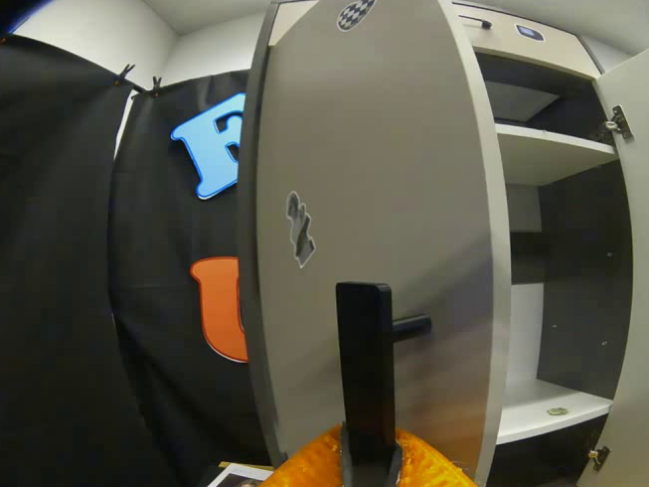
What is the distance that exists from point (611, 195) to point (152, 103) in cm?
116.0

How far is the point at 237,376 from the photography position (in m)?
0.730

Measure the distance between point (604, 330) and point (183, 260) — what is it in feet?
2.981

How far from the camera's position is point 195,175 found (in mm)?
801

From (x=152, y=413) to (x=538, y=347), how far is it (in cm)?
100.3

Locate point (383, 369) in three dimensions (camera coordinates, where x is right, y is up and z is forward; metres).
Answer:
(0.021, -0.052, 0.107)

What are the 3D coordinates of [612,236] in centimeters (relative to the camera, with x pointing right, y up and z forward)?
(41.7, 3.4, 32.7)

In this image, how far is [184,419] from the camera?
27.80 inches

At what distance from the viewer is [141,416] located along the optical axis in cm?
63.7

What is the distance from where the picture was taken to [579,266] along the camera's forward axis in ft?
1.357

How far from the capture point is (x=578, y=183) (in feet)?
1.321

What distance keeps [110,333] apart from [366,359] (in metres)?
0.801

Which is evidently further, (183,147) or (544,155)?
(183,147)

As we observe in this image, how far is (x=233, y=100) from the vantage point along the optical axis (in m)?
0.814

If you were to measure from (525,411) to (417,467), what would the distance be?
0.426 meters

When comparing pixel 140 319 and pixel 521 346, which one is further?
pixel 140 319

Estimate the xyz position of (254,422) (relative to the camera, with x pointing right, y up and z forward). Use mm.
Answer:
(-208, -535, 718)

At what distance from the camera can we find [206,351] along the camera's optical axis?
0.735m

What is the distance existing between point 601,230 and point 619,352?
8.57 inches

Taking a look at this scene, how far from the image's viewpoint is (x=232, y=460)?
0.705 meters

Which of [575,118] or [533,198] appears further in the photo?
[533,198]
